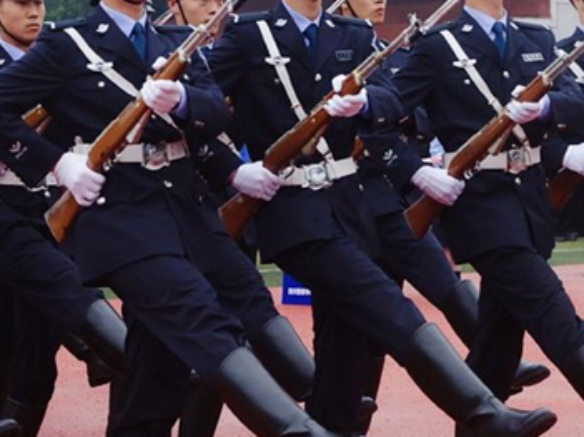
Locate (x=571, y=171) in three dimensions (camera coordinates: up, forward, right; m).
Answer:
(0.17, 12.73, 1.04)

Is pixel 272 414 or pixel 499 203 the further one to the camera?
pixel 499 203

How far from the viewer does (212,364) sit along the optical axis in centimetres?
1005

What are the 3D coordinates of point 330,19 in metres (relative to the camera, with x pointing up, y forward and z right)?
(0.68, 11.67, 0.13)

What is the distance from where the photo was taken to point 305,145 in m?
11.2

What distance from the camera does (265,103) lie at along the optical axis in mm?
11485

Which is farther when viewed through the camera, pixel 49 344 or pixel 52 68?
pixel 49 344

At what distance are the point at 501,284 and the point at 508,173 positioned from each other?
0.49 m

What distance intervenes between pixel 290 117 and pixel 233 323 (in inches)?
52.6

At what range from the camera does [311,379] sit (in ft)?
39.0

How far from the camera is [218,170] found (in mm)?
11293

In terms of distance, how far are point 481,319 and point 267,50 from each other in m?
1.38

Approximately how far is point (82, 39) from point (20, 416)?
2.65 meters

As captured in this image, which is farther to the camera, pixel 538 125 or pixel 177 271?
pixel 538 125

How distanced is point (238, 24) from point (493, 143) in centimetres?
103

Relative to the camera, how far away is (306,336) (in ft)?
72.5

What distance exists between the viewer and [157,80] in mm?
10158

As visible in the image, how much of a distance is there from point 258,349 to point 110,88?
5.17 feet

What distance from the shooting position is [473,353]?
477 inches

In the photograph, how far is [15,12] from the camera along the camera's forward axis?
1410 cm

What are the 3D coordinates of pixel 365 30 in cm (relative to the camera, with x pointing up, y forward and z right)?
(65, 1179, 25)
